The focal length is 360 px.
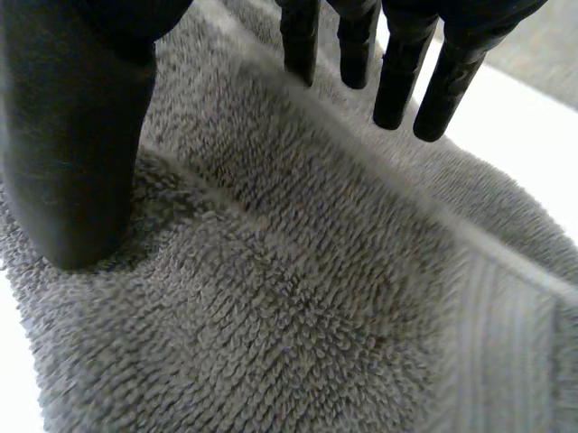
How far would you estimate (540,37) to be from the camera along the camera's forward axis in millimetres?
513

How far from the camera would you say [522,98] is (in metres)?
0.493

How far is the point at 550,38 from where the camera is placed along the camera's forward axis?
19.86 inches

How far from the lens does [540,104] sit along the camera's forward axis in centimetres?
48.9
